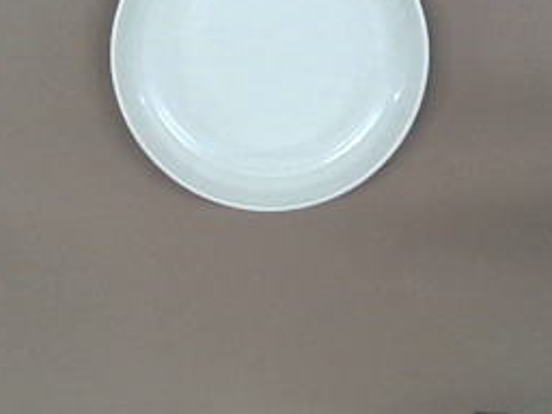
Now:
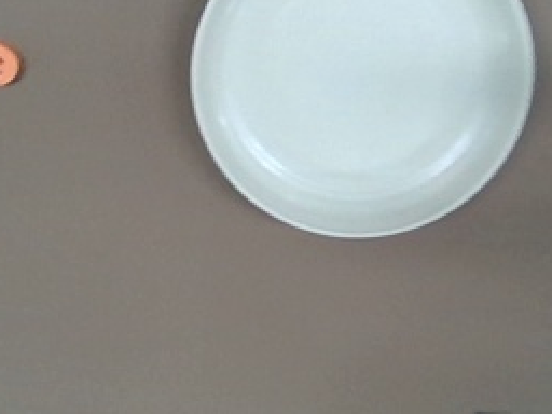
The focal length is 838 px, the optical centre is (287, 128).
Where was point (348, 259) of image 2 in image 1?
[281, 234]
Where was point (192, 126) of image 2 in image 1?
[120, 119]
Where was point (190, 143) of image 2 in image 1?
[121, 135]
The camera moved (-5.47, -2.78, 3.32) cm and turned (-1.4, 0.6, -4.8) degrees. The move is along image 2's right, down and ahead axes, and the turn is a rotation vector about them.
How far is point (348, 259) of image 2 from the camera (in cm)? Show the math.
In image 1: (281, 234)
Lens distortion: small
With the camera's turn undone = (281, 234) rotated by (1.4, -0.6, 4.8) degrees = (264, 212)
Disparity in x = 264 − 348 = -84 px
Pixels from centre = 264 − 287 = -23 px
Depth = (focal length × move right − pixels from centre × move ahead) ÷ disparity = (838 × (-5.47) − (-23) × 3.32) ÷ (-84) = (-4583.86 − (-76.36)) ÷ (-84) = -4507.5 ÷ (-84) = 53.7 cm
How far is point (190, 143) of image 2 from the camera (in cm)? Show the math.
In image 1: (121, 135)
Lens distortion: small
With the camera's turn undone = (121, 135) rotated by (1.4, -0.6, 4.8) degrees = (113, 100)
Disparity in x = 113 − 190 = -77 px
Pixels from centre = 113 − 287 = -174 px
Depth = (focal length × move right − pixels from centre × move ahead) ÷ disparity = (838 × (-5.47) − (-174) × 3.32) ÷ (-77) = (-4583.86 − (-577.68)) ÷ (-77) = -4006.18 ÷ (-77) = 52.0 cm
